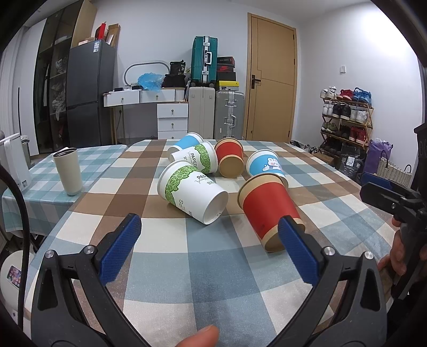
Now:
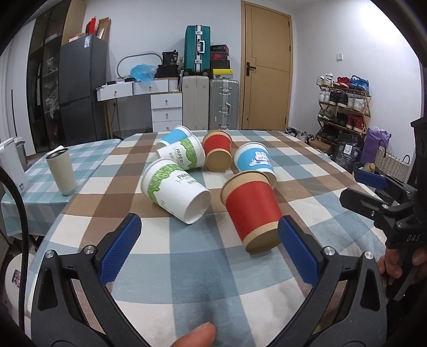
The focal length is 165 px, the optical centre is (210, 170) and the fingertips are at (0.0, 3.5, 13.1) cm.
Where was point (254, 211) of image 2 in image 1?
[271, 212]
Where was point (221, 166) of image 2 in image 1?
[233, 173]
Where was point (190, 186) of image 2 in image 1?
[209, 186]
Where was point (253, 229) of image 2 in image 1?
[270, 228]
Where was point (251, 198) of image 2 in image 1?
[268, 199]
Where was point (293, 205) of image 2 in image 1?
[303, 209]
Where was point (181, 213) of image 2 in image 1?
[200, 212]
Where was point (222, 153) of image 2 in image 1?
[235, 159]
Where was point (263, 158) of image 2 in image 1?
[275, 164]
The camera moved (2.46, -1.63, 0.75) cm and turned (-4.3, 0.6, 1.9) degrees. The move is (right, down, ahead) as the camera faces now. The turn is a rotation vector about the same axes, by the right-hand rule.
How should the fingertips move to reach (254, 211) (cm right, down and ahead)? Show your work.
In image 1: (271, 212)
Lens distortion: too large to triangulate
Depth ≈ 17.6 cm
Right of the camera ≈ 5.0 cm
Down from the camera ≈ 4.7 cm
From the fingertips = (right, down, depth) - fingertips = (5.0, 4.7, 17.6) - (0.0, 3.5, 13.1) = (5.0, 1.2, 4.5) cm
Between the fingers? no
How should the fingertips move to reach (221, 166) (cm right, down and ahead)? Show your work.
In image 1: (233, 173)
Lens distortion: small
Corrected for the turn = (233, 173) rotated by (4.3, -0.6, -1.9) degrees = (231, 160)
Disparity in x = 231 - 221 = 10 px
Pixels from centre = 231 - 210 = 21 px
Depth = (focal length * move right - pixels from centre * move ahead) / disparity = (165 * 2.46 - 21 * 0.75) / 10 = (405.9 - 15.75) / 10 = 390.15 / 10 = 39.0 cm
Right of the camera ≈ 2.6 cm
Down from the camera ≈ -0.7 cm
From the fingertips = (right, down, depth) - fingertips = (2.6, -0.7, 39.0) - (0.0, 3.5, 13.1) = (2.6, -4.2, 25.9) cm
Between the fingers? no
